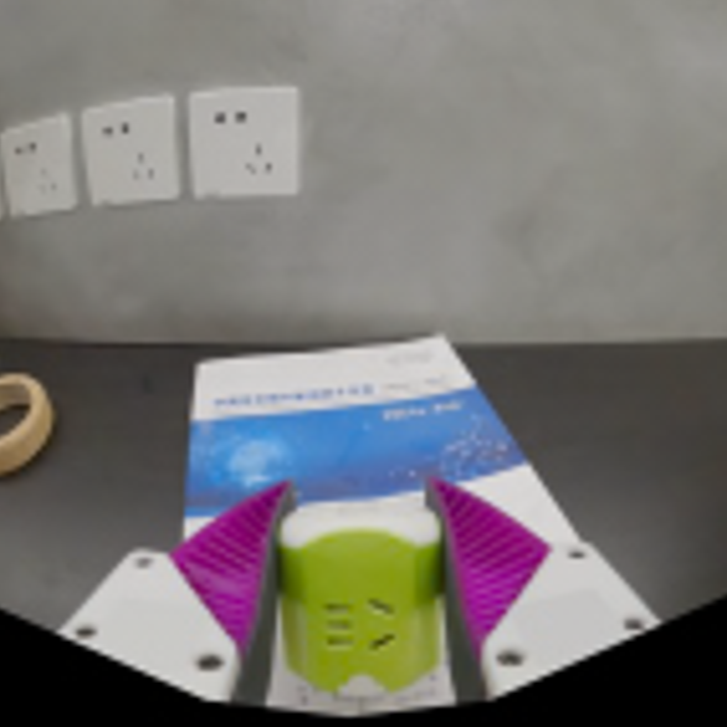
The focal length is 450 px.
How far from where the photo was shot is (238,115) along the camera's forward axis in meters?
0.292

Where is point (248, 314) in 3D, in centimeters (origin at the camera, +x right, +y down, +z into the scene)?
(-10.4, -4.3, 39.4)

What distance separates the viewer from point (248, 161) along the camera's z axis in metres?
0.313

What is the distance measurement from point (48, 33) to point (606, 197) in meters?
0.528

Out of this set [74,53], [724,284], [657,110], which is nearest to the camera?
[74,53]

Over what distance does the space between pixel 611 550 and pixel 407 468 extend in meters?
0.149

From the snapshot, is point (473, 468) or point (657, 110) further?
point (657, 110)

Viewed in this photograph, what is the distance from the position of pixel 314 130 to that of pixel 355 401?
0.207m

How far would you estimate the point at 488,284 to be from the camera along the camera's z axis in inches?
15.40

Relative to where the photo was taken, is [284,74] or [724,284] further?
[724,284]

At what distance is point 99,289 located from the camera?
370 millimetres

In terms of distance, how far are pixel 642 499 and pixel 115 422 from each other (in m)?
0.404

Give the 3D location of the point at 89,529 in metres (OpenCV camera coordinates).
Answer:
(-0.173, 0.113, 0.234)

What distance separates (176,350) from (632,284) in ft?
1.516

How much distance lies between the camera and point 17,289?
361mm

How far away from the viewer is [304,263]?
1.212 ft

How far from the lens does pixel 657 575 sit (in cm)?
21.2

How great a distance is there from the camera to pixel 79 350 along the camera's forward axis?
39.2 centimetres

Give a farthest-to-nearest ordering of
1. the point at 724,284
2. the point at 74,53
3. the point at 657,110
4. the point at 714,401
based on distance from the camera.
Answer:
the point at 724,284 > the point at 714,401 > the point at 657,110 > the point at 74,53

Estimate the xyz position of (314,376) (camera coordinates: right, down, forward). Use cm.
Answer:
(-3.7, 1.0, 34.7)

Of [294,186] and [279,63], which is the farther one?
[294,186]

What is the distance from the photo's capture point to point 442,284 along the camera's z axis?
0.388 metres

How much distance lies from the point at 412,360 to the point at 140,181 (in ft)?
0.889
